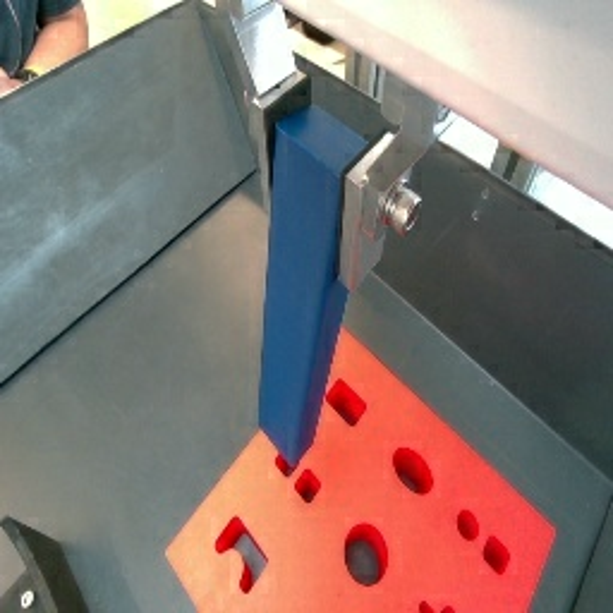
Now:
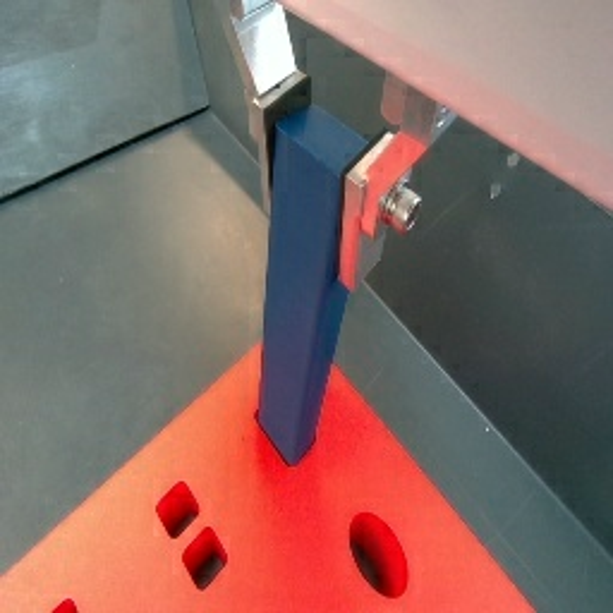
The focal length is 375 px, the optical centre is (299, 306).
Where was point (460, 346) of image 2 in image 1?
[465, 325]
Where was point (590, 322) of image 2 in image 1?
[549, 298]
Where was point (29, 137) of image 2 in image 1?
[140, 230]
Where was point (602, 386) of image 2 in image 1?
[563, 341]
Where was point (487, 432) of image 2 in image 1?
[490, 385]
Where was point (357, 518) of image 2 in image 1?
[398, 452]
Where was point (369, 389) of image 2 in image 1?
[401, 368]
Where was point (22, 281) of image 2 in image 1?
[153, 334]
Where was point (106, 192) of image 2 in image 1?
[194, 257]
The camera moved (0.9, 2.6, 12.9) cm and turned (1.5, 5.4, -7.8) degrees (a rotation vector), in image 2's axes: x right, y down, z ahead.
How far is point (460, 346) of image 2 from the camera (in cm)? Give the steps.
Same point in image 1: (465, 325)
Lens distortion: small, but non-square pixels can throw off triangulation
Estimated depth ≈ 31.4 cm
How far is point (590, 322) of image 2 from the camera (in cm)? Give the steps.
Same point in image 1: (549, 298)
Lens distortion: small
With the camera's turn undone = (549, 298) rotated by (-1.5, -5.4, 7.8) degrees = (499, 338)
Shift in x = 499 - 590 = -91 px
Pixels from centre = 499 - 299 = 200 px
Depth = (focal length · move right - pixels from centre · move ahead) / shift = (375 · 0.9 - 200 · 12.9) / (-91) = (337.5 - 2580) / (-91) = -2242.5 / (-91) = 24.6 cm
